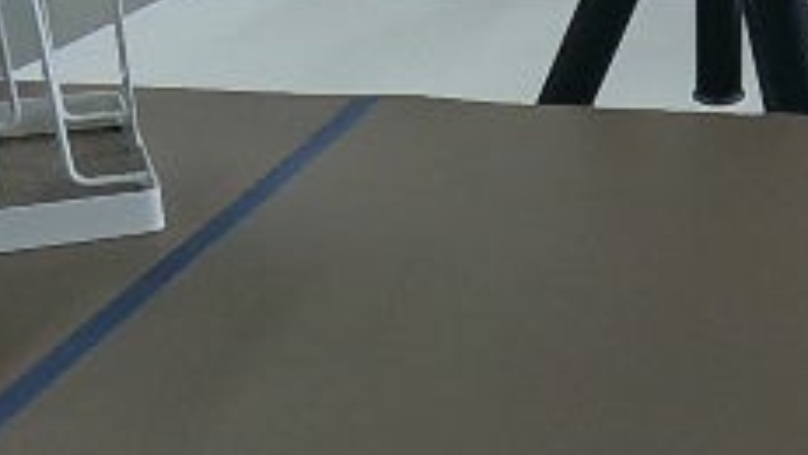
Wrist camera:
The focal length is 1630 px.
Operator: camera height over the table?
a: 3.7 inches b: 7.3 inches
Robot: b: 7.3 inches
